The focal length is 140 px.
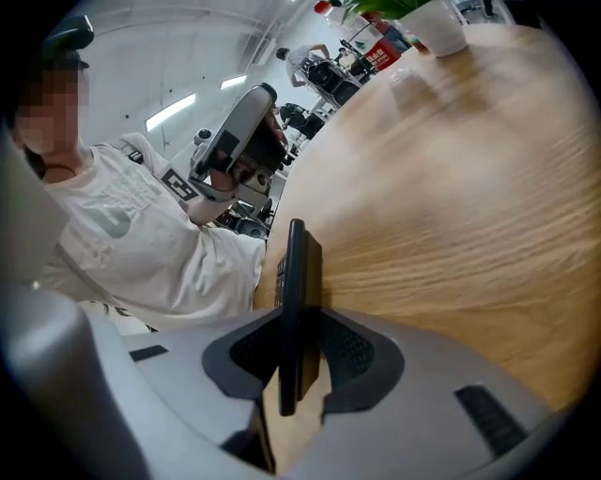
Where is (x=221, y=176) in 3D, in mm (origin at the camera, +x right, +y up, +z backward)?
(-106, 80, -159)

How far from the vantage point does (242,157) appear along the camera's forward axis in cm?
16.0

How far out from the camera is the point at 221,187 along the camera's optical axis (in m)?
0.17

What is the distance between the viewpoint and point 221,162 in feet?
0.47

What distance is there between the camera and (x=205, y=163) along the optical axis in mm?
134

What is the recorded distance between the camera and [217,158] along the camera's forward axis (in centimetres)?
13.7

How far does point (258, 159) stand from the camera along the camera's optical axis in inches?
6.93

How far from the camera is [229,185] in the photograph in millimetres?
170

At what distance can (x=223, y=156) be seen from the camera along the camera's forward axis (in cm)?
13.8

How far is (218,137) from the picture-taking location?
11.6 centimetres
